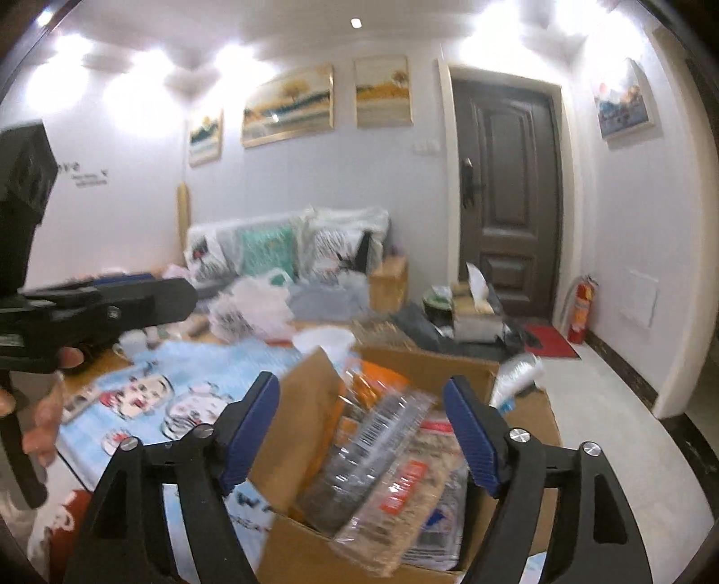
**In this picture, how far from the camera is pixel (291, 168), in feet?**
6.0 ft

**distance pixel (409, 261) and pixel (510, 313)
Answer in feet.**
3.2 ft

**Between pixel (147, 454) and pixel (384, 244), which is further from where the shot was taken?**
pixel (384, 244)

